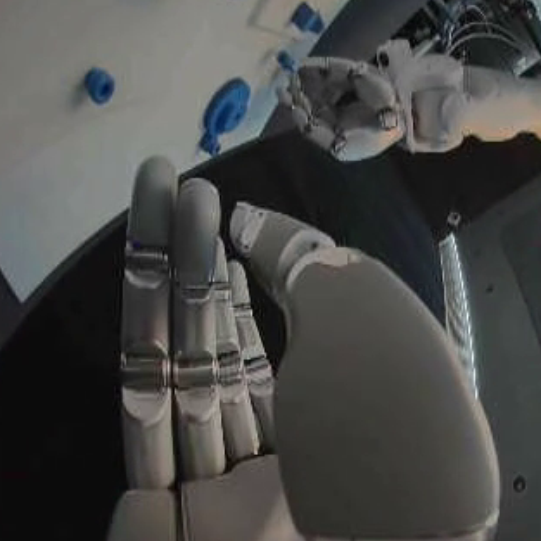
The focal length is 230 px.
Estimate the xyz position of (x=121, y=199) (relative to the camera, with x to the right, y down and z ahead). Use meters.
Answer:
(-0.146, -0.059, 0.206)

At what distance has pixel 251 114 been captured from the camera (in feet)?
1.05

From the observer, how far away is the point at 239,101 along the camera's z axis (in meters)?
0.24

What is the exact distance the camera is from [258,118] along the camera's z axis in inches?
13.72

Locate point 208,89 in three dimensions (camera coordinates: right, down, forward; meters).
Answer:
(-0.062, -0.140, 0.201)

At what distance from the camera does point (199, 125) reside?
237mm

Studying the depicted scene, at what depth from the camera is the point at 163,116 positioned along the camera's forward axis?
0.589ft

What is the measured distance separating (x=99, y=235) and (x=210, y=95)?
0.506 feet

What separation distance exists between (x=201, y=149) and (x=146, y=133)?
0.363ft

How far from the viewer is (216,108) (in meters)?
0.22

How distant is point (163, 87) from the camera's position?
0.500 feet

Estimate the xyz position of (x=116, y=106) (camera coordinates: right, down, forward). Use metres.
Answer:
(-0.103, -0.089, 0.127)

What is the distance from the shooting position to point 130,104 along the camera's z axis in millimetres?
137

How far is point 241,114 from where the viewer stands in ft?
0.83
